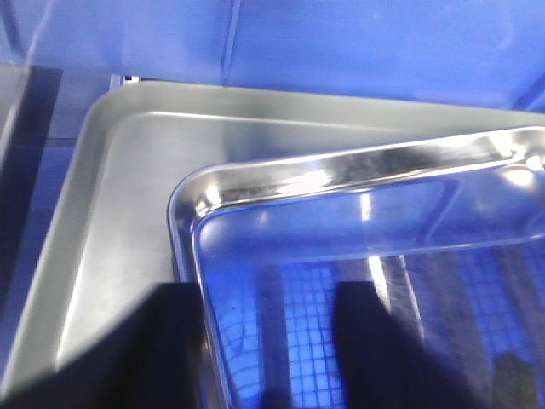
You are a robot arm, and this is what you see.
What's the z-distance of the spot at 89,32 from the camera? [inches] 9.3
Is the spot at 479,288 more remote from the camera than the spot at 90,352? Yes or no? yes
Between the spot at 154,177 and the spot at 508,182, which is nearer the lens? spot at 154,177
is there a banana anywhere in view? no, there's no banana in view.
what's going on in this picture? two blurry dark gripper fingers are over shiny metal trays or pans with rounded corners, with a lot of blue showing around and reflected in them.
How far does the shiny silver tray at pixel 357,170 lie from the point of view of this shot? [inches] 10.0
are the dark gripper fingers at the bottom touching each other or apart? they're apart, with a gap between them.
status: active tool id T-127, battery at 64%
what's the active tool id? the active tool id is T-127.
